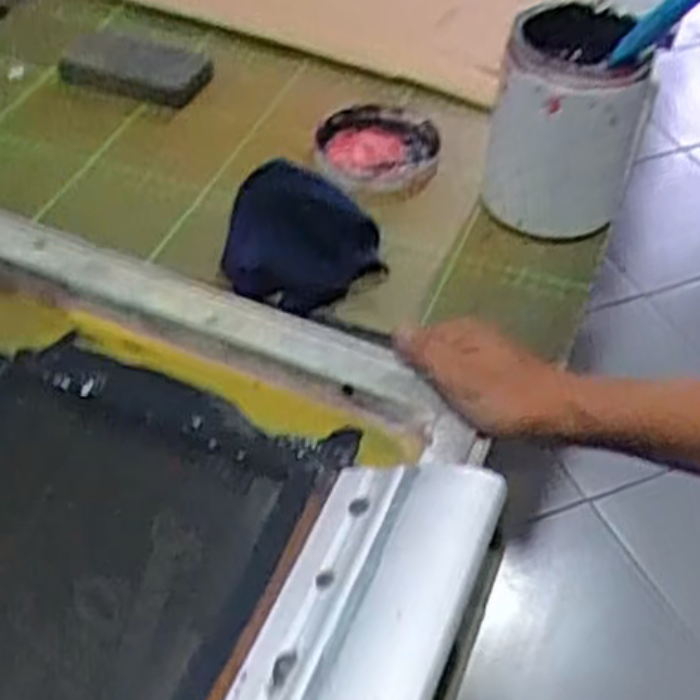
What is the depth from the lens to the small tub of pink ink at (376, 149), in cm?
87.5
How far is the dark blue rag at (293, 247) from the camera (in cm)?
77.2
